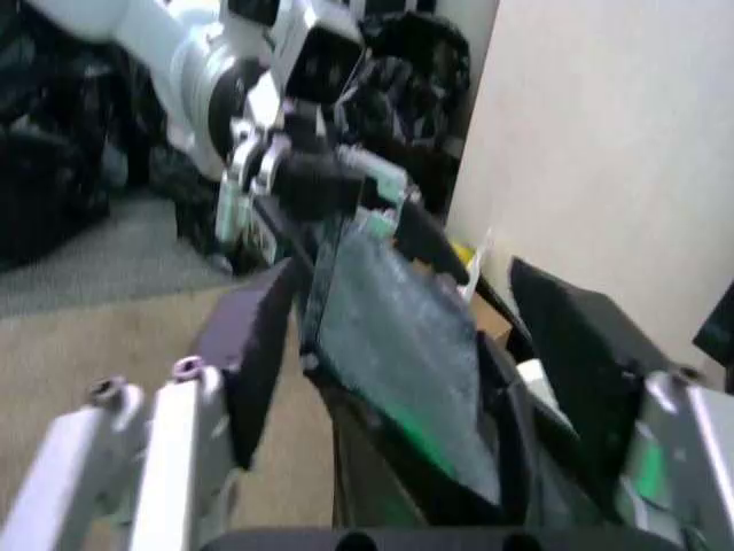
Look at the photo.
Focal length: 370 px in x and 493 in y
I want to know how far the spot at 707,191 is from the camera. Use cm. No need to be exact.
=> Around 39 centimeters.
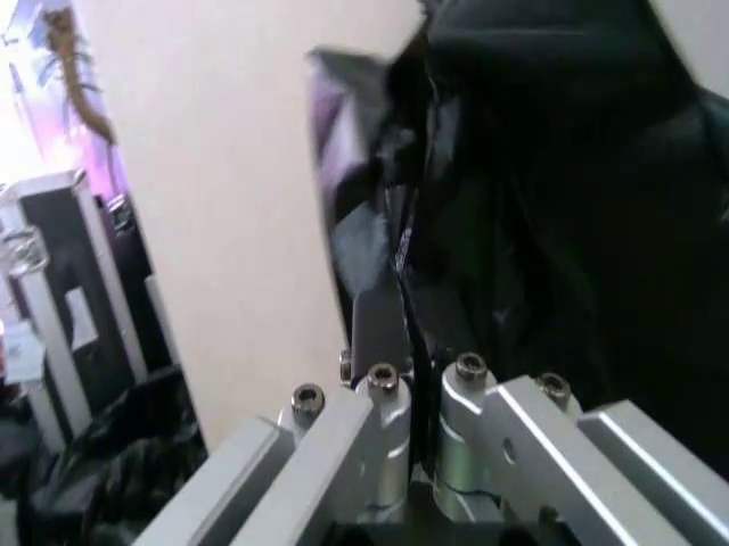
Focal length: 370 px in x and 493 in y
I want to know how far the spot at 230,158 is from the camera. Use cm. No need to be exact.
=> Around 46 centimeters.
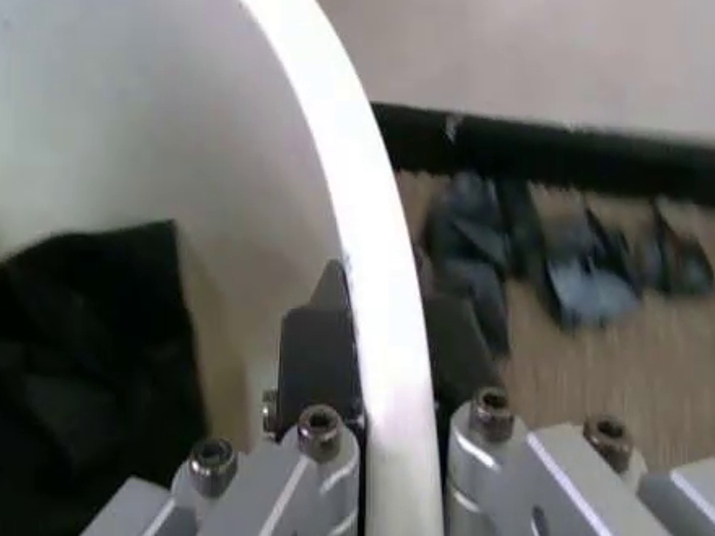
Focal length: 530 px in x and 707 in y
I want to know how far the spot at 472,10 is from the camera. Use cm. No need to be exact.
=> Around 33 centimeters.
